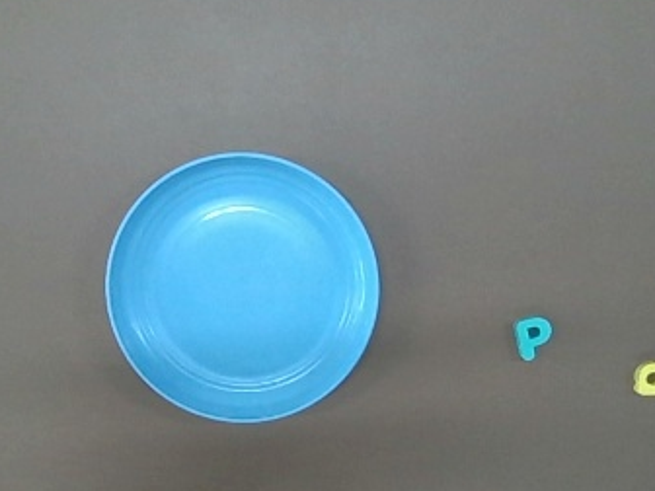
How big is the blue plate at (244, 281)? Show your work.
Physical span: about 19.8 cm
Edge pixels: (106, 288), (379, 288)
Span in pixels = 379 - 106 = 273 px
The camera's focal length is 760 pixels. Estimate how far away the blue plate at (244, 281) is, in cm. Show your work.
Depth = focal length * physical span / span in pixels = 760 * 19.8 / 273 = 55.1 cm
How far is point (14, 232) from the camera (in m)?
0.567
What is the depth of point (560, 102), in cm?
54.9
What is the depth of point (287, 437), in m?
0.587
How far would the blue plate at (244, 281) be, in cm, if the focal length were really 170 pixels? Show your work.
Depth = focal length * physical span / span in pixels = 170 * 19.8 / 273 = 12.3 cm
